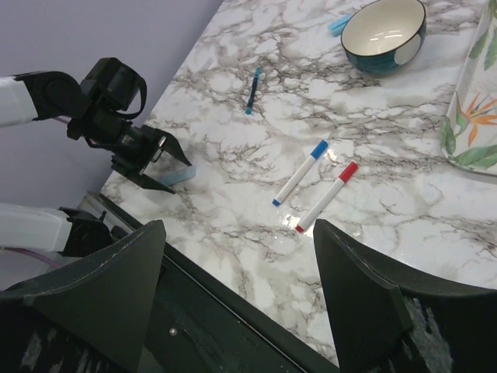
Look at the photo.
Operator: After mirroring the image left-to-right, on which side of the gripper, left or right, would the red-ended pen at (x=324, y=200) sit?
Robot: left
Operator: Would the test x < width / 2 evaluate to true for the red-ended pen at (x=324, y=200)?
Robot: no
